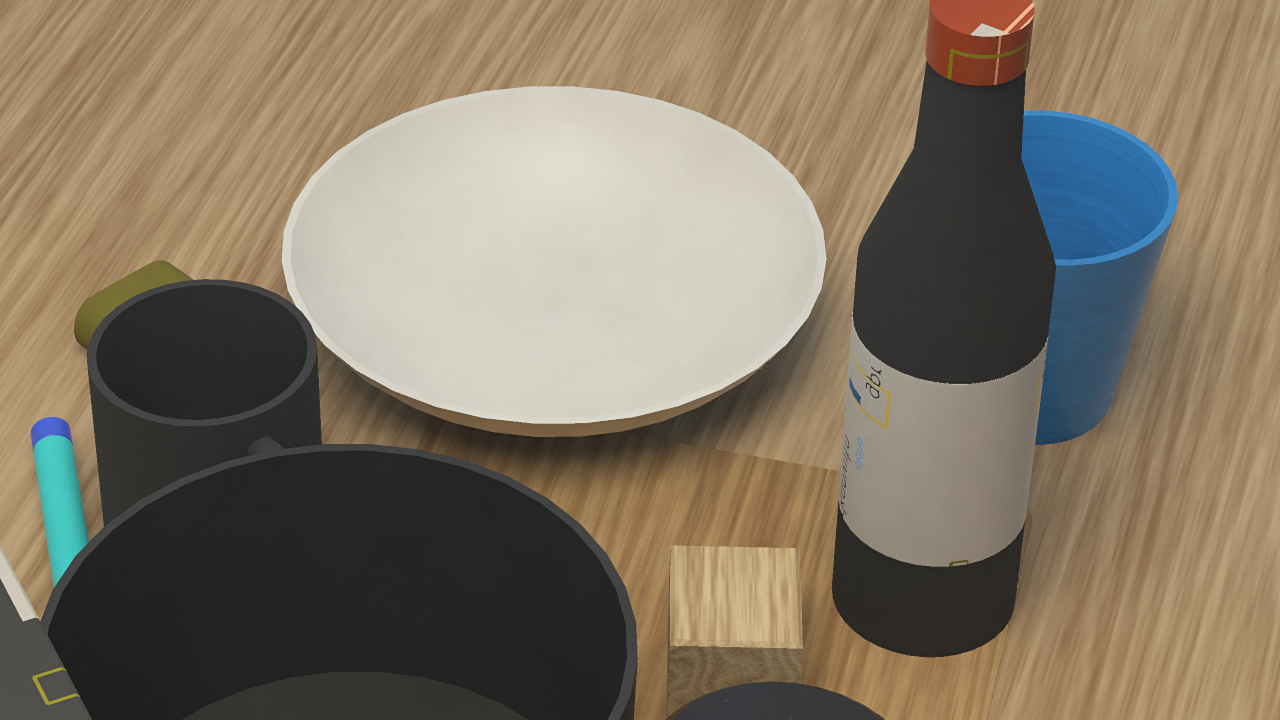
[request] How far back from the lens is the spot at pixel (1090,174)?
A) 123 centimetres B) 190 centimetres
[reply] A
[request] How far does the camera sit from the bottle at (947,355)?
A) 514 centimetres B) 180 centimetres C) 304 centimetres D) 106 centimetres
[reply] D
[request] Say the depth of the block at (732,619).
A) 110 centimetres B) 159 centimetres
[reply] A
[request] Okay, the marker at (59,493) versus the spot at pixel (868,103): which one's closer to the camera?
A) the marker at (59,493) B) the spot at pixel (868,103)
[reply] A
[request] depth check: the spot at pixel (743,562) vs the spot at pixel (652,238), which is farther
A) the spot at pixel (743,562) B) the spot at pixel (652,238)
[reply] B
